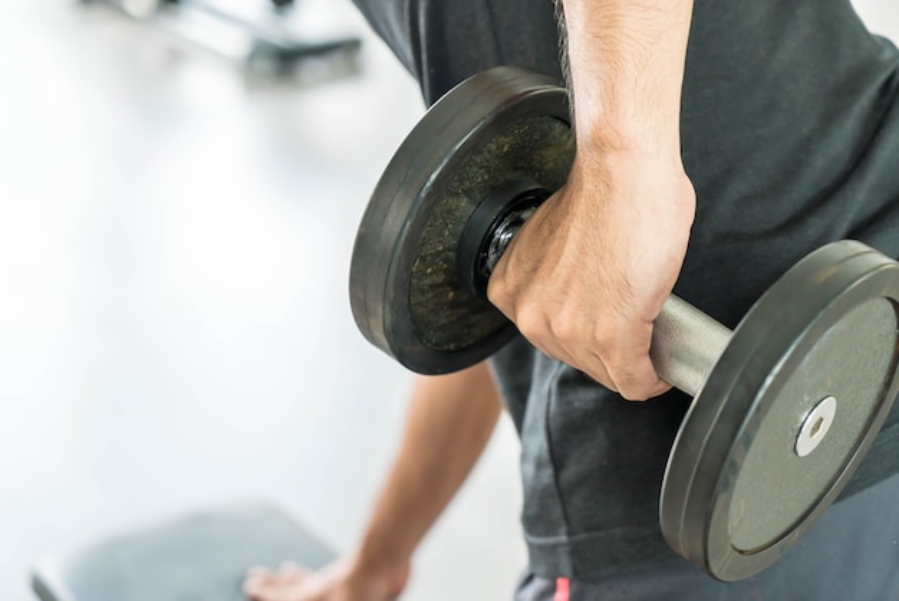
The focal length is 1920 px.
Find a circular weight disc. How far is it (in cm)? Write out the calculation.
Pixel: (440, 212)
Opposite edges: (388, 352), (520, 68)
Size in the image = sqrt((520 - 388)**2 + (352 - 68)**2) = 313 px
Real size ~ 15.2 cm
Distance = focal length * real size / size in the image = 1920 * 15.2 / 313 = 93.2 cm
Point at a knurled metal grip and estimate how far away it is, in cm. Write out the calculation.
Pixel: (685, 345)
Opposite edges: (679, 298), (691, 396)
Size in the image = sqrt((691 - 679)**2 + (396 - 298)**2) = 99 px
Real size ~ 4.4 cm
Distance = focal length * real size / size in the image = 1920 * 4.4 / 99 = 85.3 cm
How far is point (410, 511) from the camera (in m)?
1.271
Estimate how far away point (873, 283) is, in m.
0.818
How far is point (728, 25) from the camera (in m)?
0.965
